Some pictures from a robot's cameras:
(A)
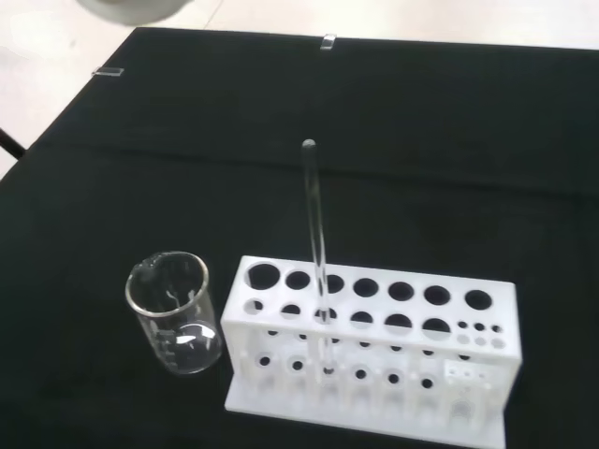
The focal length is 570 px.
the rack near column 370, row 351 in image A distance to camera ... 520 millimetres
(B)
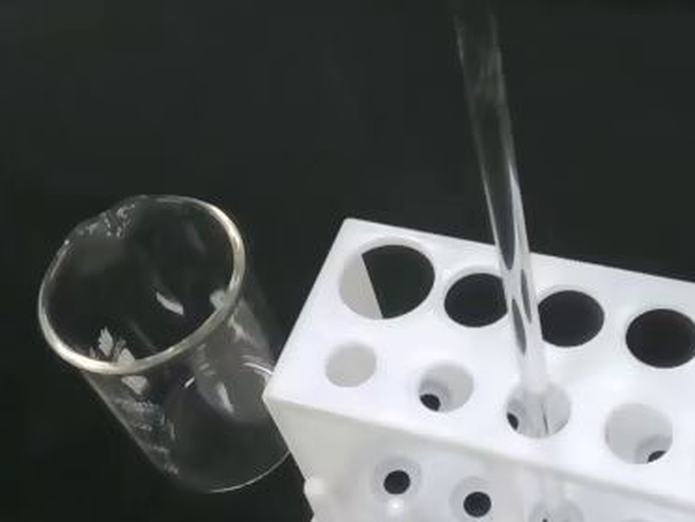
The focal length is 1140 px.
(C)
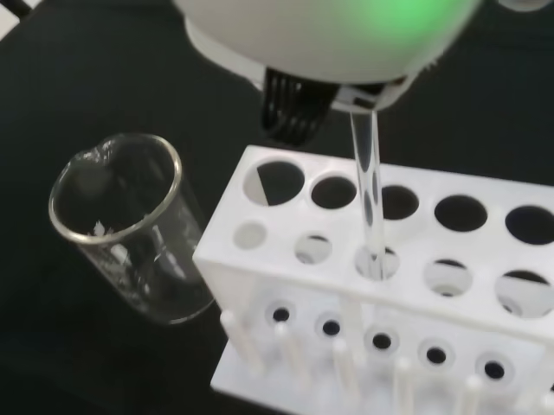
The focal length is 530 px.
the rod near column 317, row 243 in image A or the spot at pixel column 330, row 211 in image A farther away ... The spot at pixel column 330, row 211 in image A
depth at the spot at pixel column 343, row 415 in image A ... 480 millimetres
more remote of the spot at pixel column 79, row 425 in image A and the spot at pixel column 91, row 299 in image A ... The spot at pixel column 91, row 299 in image A
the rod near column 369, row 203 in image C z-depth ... 197 millimetres
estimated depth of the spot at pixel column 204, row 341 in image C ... 311 millimetres
